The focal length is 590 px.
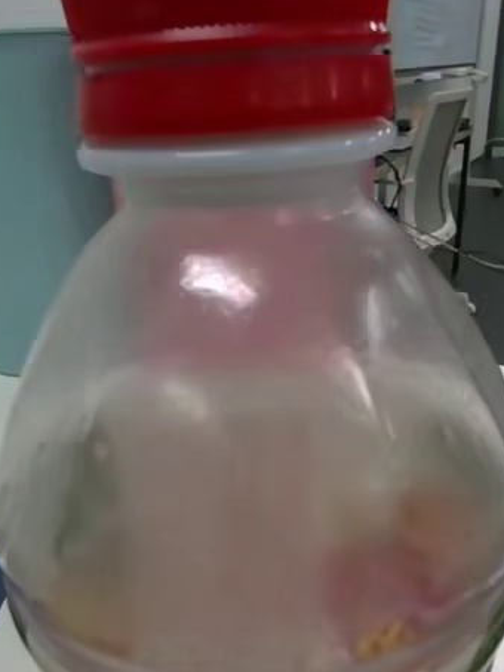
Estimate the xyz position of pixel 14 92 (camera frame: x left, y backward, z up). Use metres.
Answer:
(0.138, -0.336, 0.141)

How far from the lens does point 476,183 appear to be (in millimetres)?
4767

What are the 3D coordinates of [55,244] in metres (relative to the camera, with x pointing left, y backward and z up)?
(0.128, -0.378, 0.060)

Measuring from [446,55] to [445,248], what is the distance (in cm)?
144.1

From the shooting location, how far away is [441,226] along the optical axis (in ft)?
7.69

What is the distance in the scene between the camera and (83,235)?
0.39 metres

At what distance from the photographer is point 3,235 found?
370 mm

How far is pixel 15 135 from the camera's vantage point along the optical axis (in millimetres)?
345

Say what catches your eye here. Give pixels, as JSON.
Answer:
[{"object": "bottle", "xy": [267, 460]}]

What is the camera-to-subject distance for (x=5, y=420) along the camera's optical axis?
1.190 feet

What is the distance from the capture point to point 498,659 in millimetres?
202

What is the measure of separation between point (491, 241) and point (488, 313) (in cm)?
114.8

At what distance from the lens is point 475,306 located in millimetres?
2573
